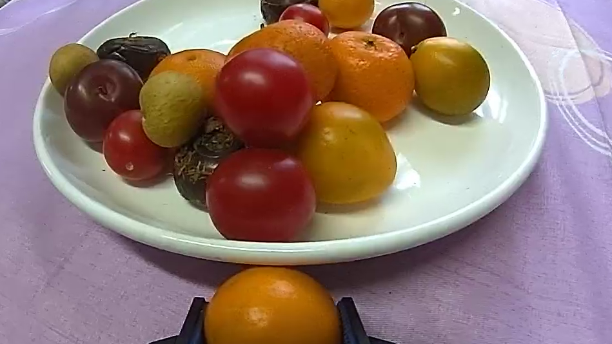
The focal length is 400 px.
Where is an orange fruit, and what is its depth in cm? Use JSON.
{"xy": [270, 321], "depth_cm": 9.5}
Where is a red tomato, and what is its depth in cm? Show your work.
Position in the image: (259, 190)
Opposite edges: (206, 194), (315, 194)
Apparent span = 315 - 206 = 109 px
Actual span ≈ 3.2 cm
Distance = focal length · actual span / apparent span = 400 · 3.2 / 109 = 11.7 cm
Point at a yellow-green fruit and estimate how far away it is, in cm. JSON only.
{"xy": [173, 105], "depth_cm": 13.0}
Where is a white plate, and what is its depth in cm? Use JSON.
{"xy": [456, 169], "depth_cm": 15.2}
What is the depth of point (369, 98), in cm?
15.7
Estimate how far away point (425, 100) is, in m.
0.172
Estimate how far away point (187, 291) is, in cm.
13.8
